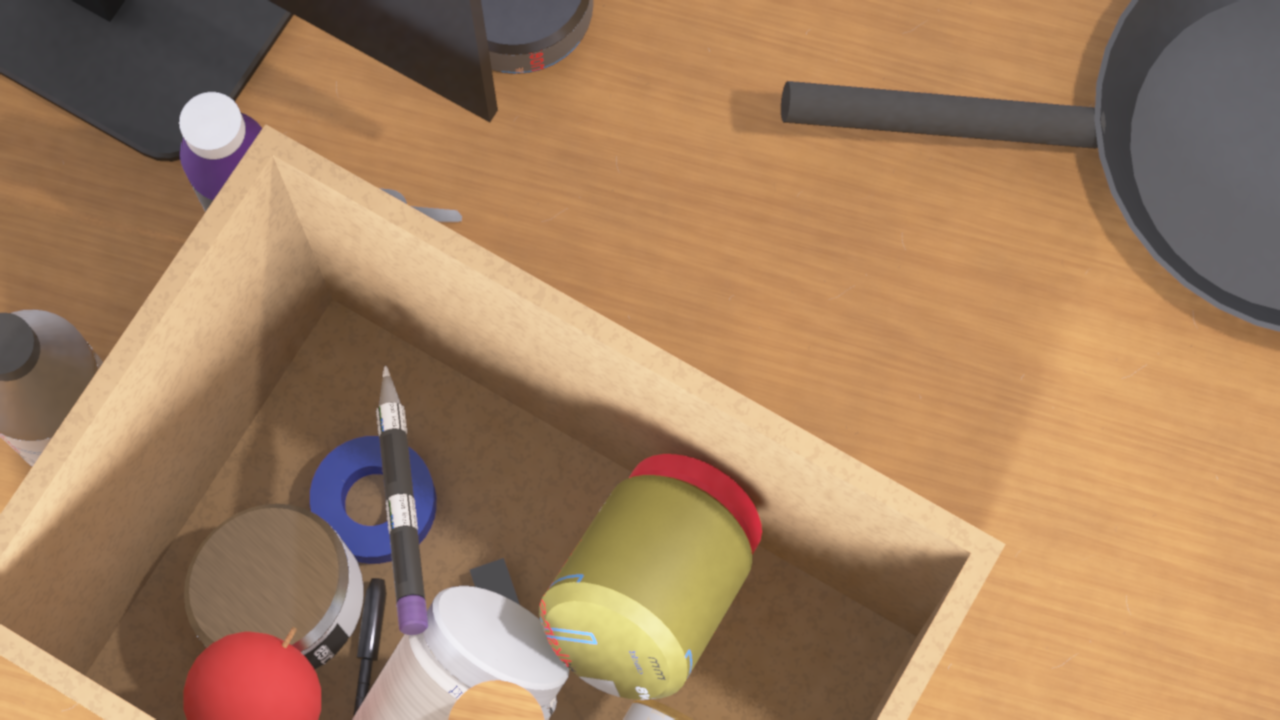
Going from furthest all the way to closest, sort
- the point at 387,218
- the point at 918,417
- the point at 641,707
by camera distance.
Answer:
the point at 918,417 → the point at 641,707 → the point at 387,218

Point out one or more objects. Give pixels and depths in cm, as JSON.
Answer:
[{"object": "can", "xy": [276, 581], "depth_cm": 119.4}, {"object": "plug", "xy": [370, 636], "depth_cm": 123.5}]

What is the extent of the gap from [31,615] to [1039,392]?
0.53 metres

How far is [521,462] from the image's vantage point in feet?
4.17

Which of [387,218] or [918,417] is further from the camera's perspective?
[918,417]

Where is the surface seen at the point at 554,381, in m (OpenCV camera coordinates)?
(-0.042, 0.011, 1.181)

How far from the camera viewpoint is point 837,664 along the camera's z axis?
1241mm

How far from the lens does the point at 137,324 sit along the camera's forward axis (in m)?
1.07

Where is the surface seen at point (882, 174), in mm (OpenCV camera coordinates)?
(133, -101, 1319)

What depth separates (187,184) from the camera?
4.324ft

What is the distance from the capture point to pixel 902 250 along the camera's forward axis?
130.7 cm

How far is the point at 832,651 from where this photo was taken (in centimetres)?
124.3

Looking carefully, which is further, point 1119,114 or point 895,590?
point 1119,114

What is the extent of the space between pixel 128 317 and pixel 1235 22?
629mm

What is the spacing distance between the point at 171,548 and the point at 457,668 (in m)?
0.24

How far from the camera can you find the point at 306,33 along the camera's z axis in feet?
4.41

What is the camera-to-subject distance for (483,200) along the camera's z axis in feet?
4.32

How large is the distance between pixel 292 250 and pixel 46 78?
230 mm
